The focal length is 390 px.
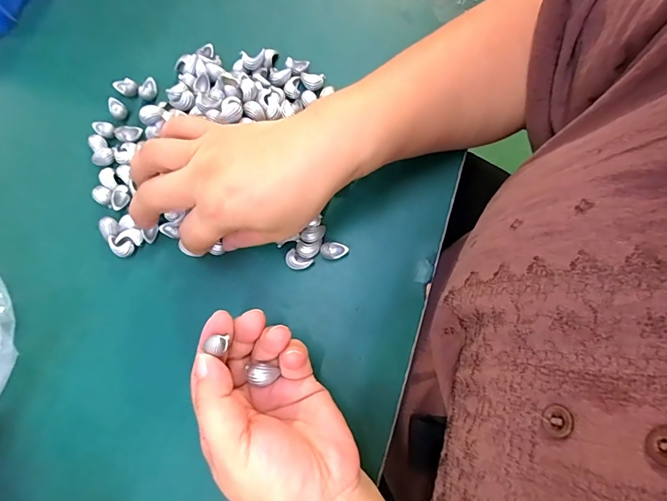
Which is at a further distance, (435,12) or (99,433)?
(435,12)

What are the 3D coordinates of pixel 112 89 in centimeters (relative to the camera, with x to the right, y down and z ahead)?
(-18.1, -13.2, 32.3)

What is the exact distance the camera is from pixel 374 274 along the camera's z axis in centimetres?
29.4

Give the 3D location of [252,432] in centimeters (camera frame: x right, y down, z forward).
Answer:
(-4.0, 8.9, 19.4)

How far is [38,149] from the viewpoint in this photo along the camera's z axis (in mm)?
322

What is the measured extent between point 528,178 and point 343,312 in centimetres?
14.9

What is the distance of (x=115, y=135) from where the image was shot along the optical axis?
312 mm

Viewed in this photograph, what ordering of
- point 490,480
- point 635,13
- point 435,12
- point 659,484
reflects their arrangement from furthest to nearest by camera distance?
point 435,12 > point 635,13 > point 490,480 > point 659,484

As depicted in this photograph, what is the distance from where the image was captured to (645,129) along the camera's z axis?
0.164 meters

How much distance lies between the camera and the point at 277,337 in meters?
0.212

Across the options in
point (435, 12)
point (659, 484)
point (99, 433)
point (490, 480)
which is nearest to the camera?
point (659, 484)

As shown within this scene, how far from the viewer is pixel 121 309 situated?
0.966 ft

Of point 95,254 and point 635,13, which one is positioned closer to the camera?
point 635,13

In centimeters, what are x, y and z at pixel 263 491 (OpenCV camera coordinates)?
(-3.3, 11.3, 18.6)

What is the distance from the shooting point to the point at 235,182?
8.75 inches

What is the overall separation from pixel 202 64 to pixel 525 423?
32.5 cm

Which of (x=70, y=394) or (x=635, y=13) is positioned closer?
(x=635, y=13)

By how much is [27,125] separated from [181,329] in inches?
8.66

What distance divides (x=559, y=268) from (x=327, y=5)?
1.006 ft

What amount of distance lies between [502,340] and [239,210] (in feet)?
0.500

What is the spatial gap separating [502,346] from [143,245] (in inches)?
9.99

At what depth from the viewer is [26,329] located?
0.955 ft

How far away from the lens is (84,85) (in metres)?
0.330
